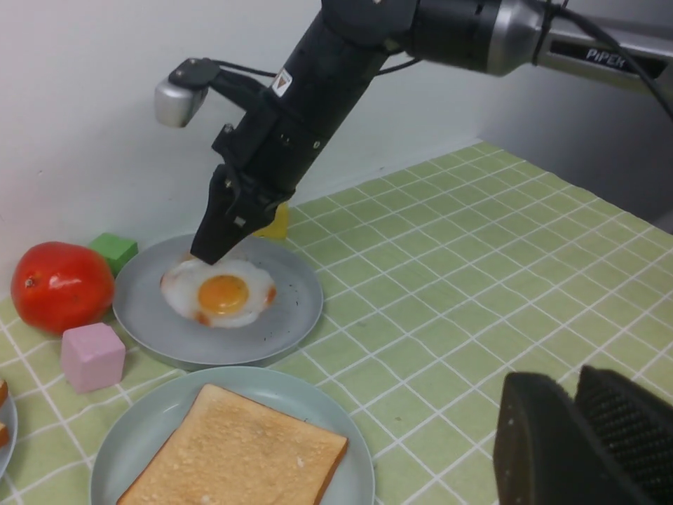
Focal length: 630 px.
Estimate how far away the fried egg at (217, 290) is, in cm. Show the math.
Real size: about 10.4 cm
Endpoints: (163, 295), (274, 285)
Apparent size = sqrt((274 - 163)^2 + (295 - 285)^2) = 111 px
Distance from the camera = focal length * real size / apparent size = 630 * 10.4 / 111 = 59.0 cm
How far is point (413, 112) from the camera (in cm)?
88.2
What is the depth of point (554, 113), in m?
1.150
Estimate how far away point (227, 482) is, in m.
0.408
